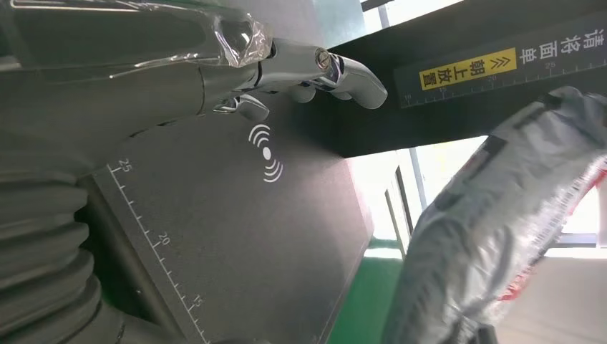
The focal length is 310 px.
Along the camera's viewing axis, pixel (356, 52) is 15 inches out.
